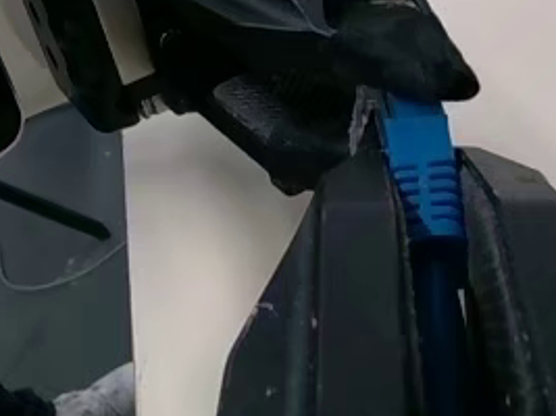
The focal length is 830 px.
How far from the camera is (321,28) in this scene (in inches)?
4.41

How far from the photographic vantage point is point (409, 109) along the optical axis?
0.100m

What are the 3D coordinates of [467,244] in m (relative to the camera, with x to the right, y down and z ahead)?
(0.019, 0.004, 0.081)

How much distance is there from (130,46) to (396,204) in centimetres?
9.2

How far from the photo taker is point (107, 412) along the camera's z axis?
1.243m

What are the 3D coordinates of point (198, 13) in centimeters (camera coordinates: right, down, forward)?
(-1.3, -3.2, 13.5)

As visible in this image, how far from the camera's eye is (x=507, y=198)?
0.075m

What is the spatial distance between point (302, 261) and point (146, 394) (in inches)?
7.31

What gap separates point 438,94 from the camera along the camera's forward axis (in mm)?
100

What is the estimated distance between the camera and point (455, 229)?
3.24 inches

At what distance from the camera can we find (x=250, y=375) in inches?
2.63

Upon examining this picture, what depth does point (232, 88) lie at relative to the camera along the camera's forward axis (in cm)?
14.9

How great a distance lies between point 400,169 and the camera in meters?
0.088

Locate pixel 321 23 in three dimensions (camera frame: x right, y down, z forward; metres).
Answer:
(0.006, -0.026, 0.112)
